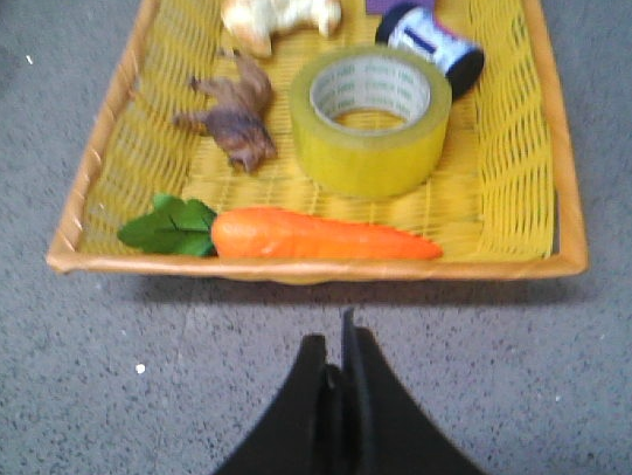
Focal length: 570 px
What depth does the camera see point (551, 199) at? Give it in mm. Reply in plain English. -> Along the camera's viewing axis, point (551, 199) is 327 mm out.
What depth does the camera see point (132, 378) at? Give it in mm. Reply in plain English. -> Along the camera's viewing axis, point (132, 378) is 345 mm out.
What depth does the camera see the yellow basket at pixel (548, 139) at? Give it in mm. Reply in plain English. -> Along the camera's viewing axis, the yellow basket at pixel (548, 139) is 349 mm out.
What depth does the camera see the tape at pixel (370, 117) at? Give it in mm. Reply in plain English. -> Along the camera's viewing axis, the tape at pixel (370, 117) is 444 mm out.
